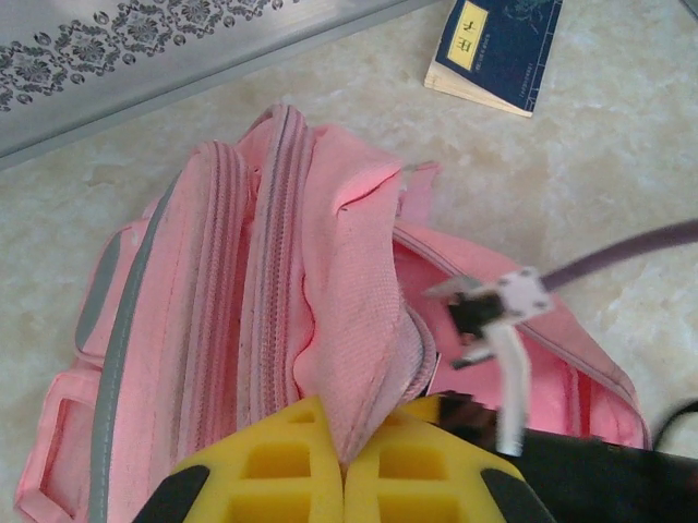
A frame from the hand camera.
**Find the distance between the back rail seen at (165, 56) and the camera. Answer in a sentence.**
The camera sees the back rail seen at (165, 56) at a depth of 49.2 cm.

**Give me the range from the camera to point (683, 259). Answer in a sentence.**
The z-distance from the camera to point (683, 259) is 45.4 cm.

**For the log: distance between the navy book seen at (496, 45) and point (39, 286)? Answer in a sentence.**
As the crow flies, the navy book seen at (496, 45) to point (39, 286) is 58.8 cm.

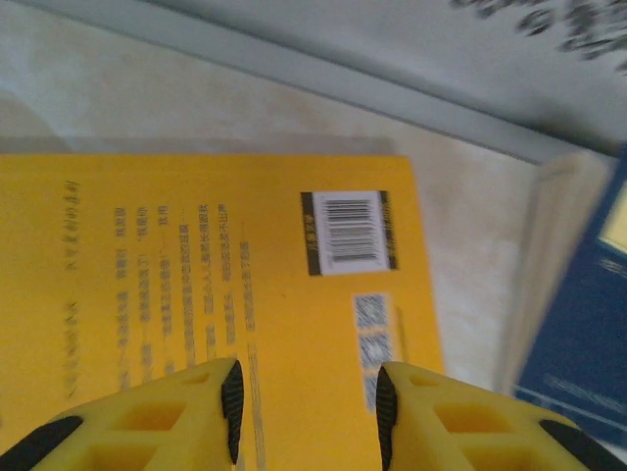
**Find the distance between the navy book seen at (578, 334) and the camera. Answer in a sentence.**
The camera sees the navy book seen at (578, 334) at a depth of 18.7 cm.

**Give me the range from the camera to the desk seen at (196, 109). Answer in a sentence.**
The z-distance from the camera to the desk seen at (196, 109) is 17.0 cm.

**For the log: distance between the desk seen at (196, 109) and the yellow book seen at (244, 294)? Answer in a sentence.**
As the crow flies, the desk seen at (196, 109) to the yellow book seen at (244, 294) is 8.5 cm.

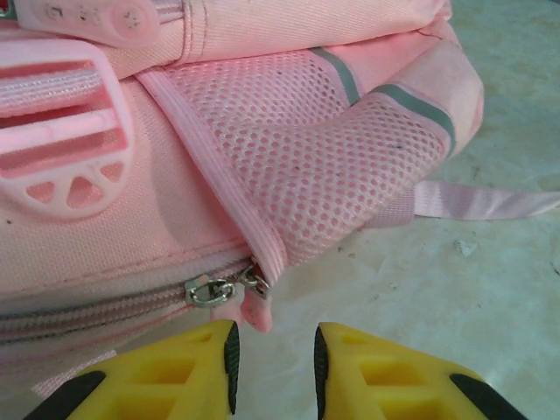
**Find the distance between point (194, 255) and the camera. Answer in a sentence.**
The camera sees point (194, 255) at a depth of 10.4 cm.

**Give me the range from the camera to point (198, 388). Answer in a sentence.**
The z-distance from the camera to point (198, 388) is 6.0 cm.

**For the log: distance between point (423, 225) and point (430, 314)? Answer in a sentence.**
As the crow flies, point (423, 225) to point (430, 314) is 6.5 cm.

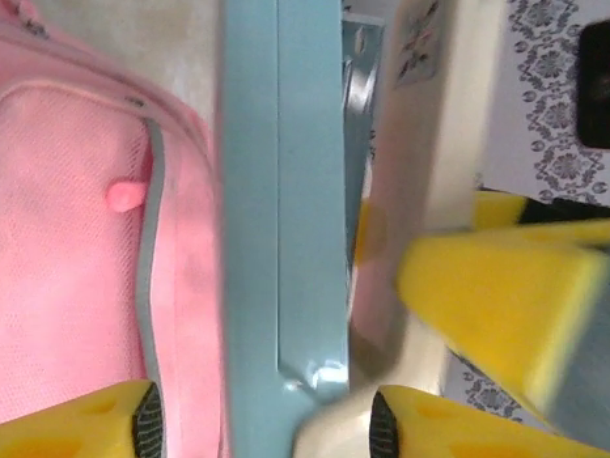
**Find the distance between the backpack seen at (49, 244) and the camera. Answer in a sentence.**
The camera sees the backpack seen at (49, 244) at a depth of 21.0 cm.

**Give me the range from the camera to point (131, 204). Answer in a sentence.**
The z-distance from the camera to point (131, 204) is 24.9 cm.

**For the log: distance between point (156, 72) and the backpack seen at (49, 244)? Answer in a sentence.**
As the crow flies, point (156, 72) to the backpack seen at (49, 244) is 22.6 cm.

